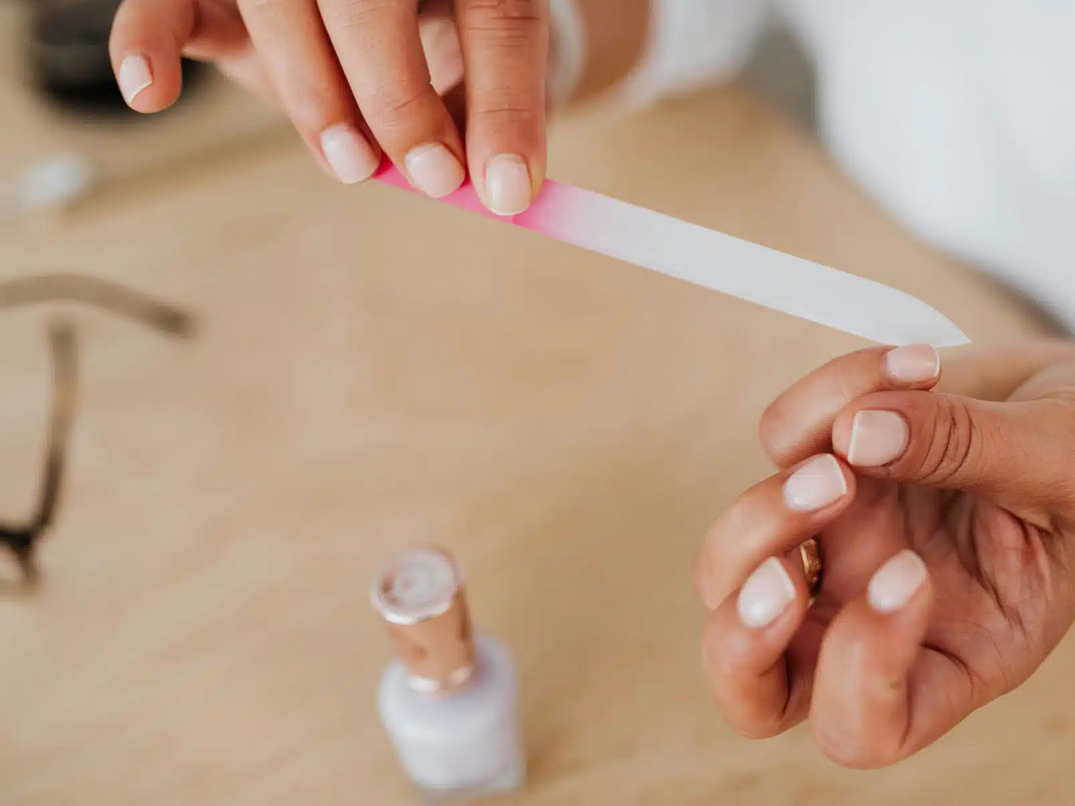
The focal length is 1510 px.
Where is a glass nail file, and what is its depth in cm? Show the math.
Location: (721, 264)
Endpoints: (388, 165), (964, 338)
Apparent span = √((964 - 388)² + (338 - 165)²) = 601 px
Physical span ≈ 11.7 cm
Depth = focal length · physical span / apparent span = 1510 · 11.7 / 601 = 29.4 cm
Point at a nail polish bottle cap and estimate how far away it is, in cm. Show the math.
Location: (426, 617)
Endpoints: (406, 550), (450, 691)
Apparent span = √((450 - 406)² + (691 - 550)²) = 148 px
Physical span ≈ 3.0 cm
Depth = focal length · physical span / apparent span = 1510 · 3.0 / 148 = 30.6 cm
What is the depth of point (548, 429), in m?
0.411
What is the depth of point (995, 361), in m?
0.344
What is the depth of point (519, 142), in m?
0.309
